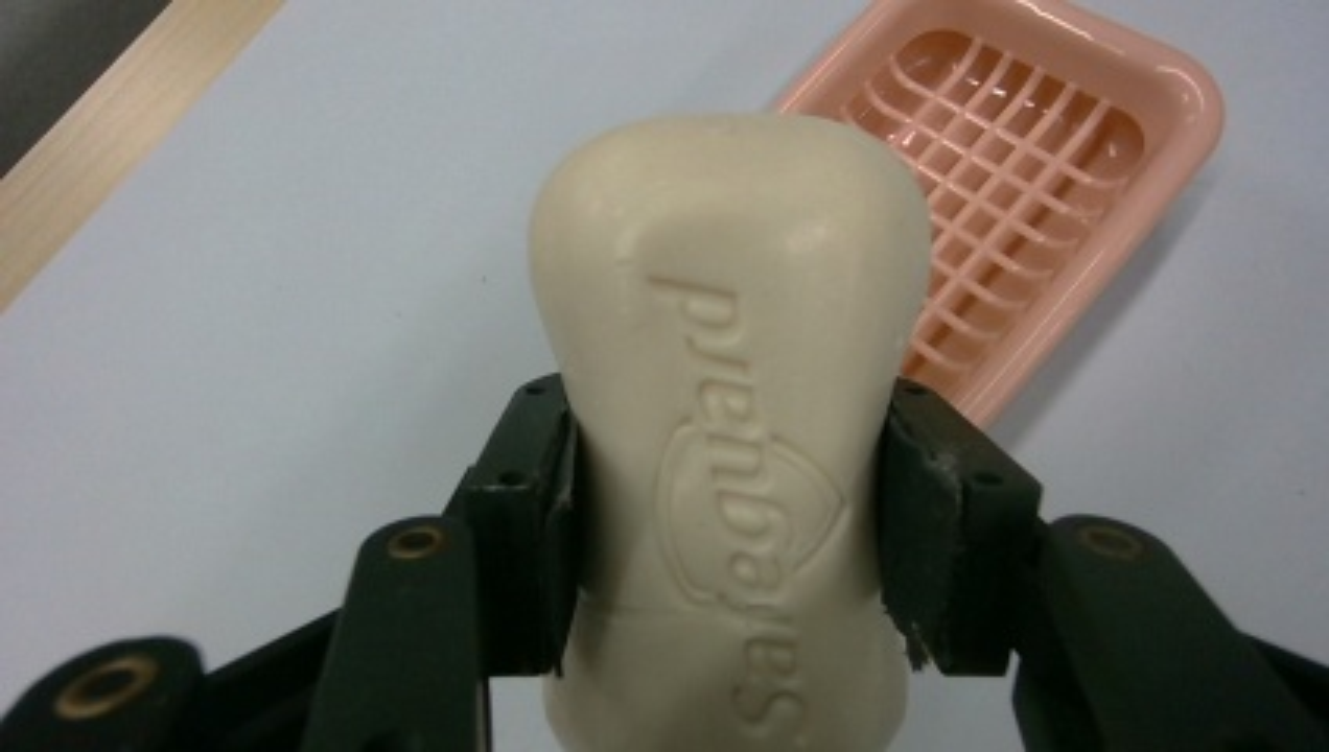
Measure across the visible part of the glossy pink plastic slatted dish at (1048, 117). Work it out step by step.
Physical size ~ 8.9 cm
Opposite edges: (838, 41), (1115, 271)
Size in the image = sqrt((1115 - 838)**2 + (271 - 41)**2) = 360 px
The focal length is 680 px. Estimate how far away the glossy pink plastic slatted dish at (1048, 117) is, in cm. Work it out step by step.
Depth = focal length * physical size / size in the image = 680 * 8.9 / 360 = 16.8 cm
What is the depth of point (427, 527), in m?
0.071
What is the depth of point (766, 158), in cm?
7.8
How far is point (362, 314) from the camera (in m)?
0.219
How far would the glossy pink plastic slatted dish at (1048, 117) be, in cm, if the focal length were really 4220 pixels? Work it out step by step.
Depth = focal length * physical size / size in the image = 4220 * 8.9 / 360 = 104.3 cm
